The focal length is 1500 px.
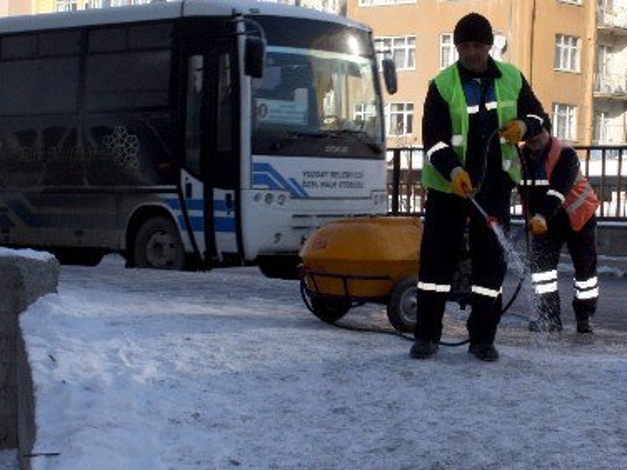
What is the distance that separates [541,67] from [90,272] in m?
51.8

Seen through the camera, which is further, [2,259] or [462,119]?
[2,259]

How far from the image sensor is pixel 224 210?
1673cm

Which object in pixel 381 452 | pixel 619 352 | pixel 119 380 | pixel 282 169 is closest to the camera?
pixel 381 452

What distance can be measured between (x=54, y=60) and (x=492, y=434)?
1355 centimetres

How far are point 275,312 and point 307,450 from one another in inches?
201

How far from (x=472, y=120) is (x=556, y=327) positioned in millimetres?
3110

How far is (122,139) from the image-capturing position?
1793 centimetres

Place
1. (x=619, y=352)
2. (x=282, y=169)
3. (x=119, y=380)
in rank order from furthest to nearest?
(x=282, y=169), (x=619, y=352), (x=119, y=380)

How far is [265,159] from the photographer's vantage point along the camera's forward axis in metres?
16.8

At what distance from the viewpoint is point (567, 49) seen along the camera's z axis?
220ft

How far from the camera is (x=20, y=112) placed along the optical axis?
19302mm

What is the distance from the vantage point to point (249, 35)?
54.3ft

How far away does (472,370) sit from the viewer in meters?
8.02

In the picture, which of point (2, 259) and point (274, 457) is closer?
point (274, 457)

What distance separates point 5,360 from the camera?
9.90 metres

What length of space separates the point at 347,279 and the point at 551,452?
3903 millimetres

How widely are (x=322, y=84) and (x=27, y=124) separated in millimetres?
4154

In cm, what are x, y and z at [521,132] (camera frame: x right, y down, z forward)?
(111, -55, 796)

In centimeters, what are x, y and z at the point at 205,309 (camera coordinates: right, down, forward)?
(-80, 55, 1122)

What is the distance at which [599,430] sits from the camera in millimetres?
6430

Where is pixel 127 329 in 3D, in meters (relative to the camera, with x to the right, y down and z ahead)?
(-1.13, 0.57, 9.15)
